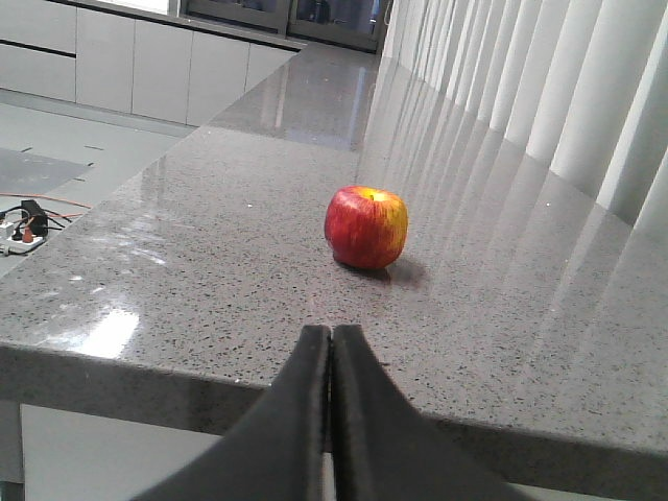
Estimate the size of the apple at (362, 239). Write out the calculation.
True size: about 7.3 cm
Opposite edges: (357, 268), (373, 188)
Size in pixels = sqrt((373 - 357)^2 + (268 - 188)^2) = 82 px
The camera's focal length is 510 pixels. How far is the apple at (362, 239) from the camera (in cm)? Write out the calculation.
Depth = focal length * true size / size in pixels = 510 * 7.3 / 82 = 45.4 cm
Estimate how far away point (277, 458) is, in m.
0.069
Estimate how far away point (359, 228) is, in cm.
41.7
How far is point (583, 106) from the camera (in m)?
0.953
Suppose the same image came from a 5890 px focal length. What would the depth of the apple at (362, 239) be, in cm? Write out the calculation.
Depth = focal length * true size / size in pixels = 5890 * 7.3 / 82 = 524.4 cm
